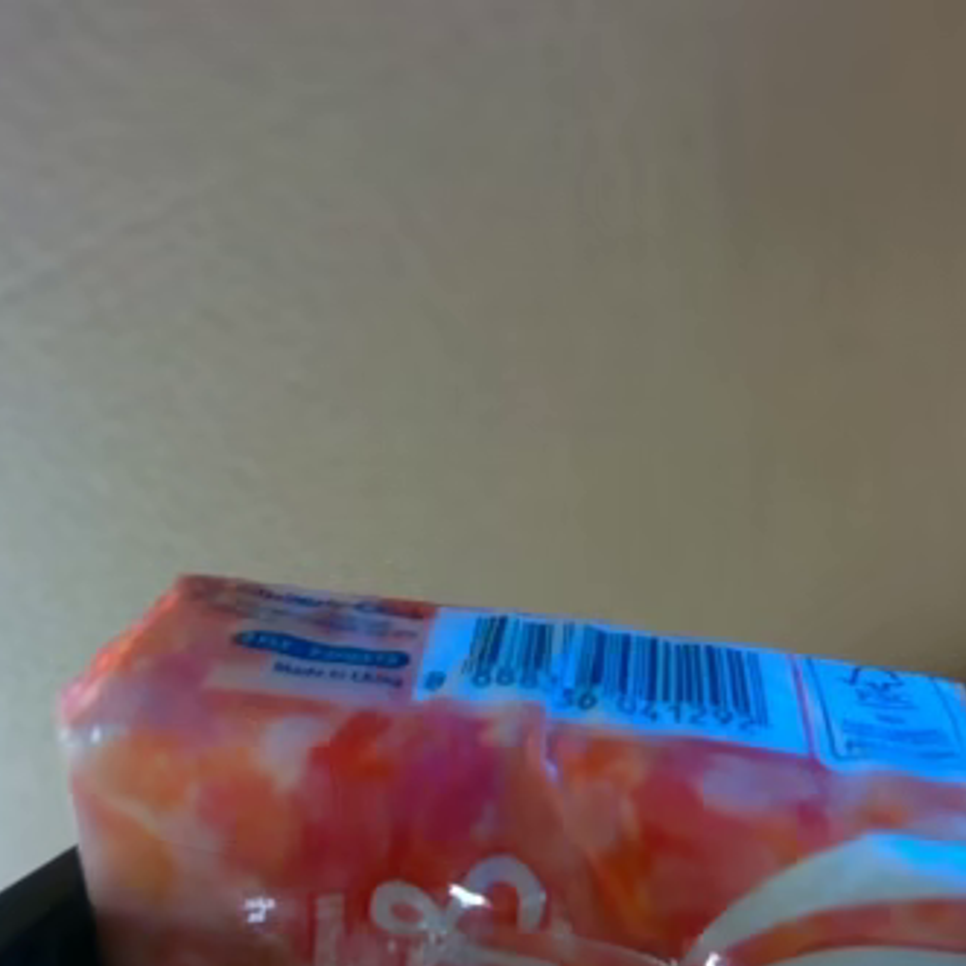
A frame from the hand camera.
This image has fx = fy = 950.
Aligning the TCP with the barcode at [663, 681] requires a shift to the right.
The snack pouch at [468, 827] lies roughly 34 mm from the fingertips.
